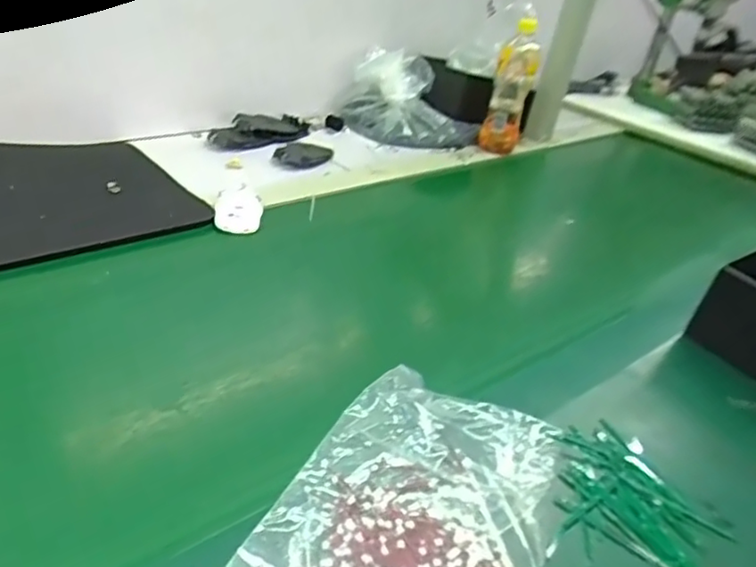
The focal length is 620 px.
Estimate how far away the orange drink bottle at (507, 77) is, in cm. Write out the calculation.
Opposite edges: (530, 16), (492, 153)
Physical size ≈ 24.0 cm
Apparent size = √((530 - 492)² + (153 - 16)²) = 142 px
Distance from the camera = focal length × physical size / apparent size = 620 × 24.0 / 142 = 104.8 cm
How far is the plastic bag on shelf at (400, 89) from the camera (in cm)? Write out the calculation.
Opposite edges: (345, 125), (479, 125)
Physical size ≈ 23.7 cm
Apparent size = 479 - 345 = 134 px
Distance from the camera = focal length × physical size / apparent size = 620 × 23.7 / 134 = 109.7 cm
